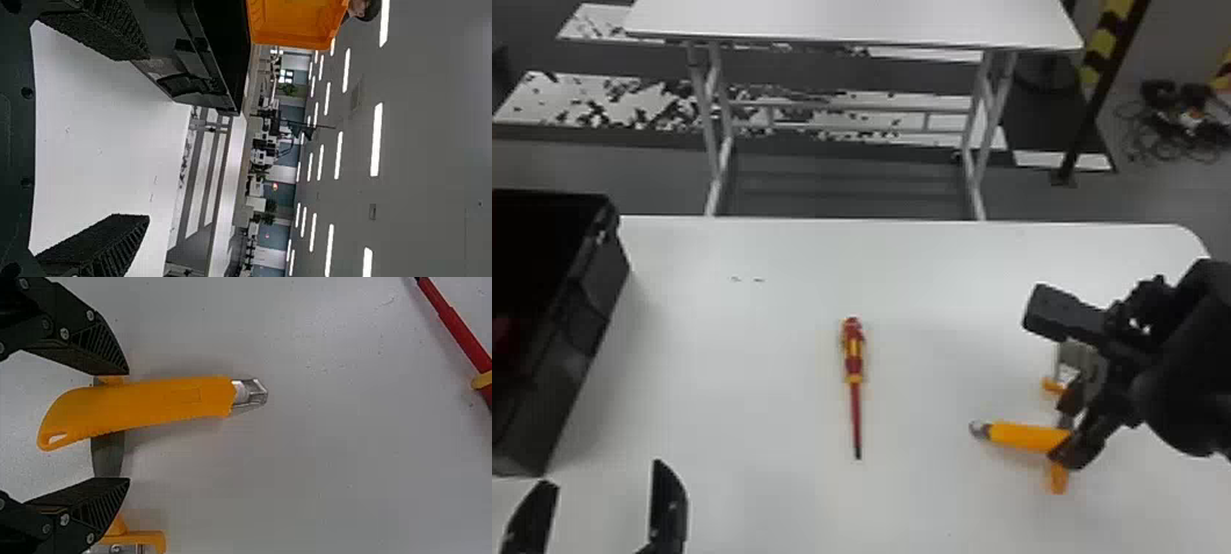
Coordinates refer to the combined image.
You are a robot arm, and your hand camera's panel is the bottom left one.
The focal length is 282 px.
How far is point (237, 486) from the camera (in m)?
0.207
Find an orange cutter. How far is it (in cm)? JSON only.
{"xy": [157, 403], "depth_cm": 18.1}
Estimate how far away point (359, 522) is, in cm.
20.4
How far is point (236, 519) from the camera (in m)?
0.204
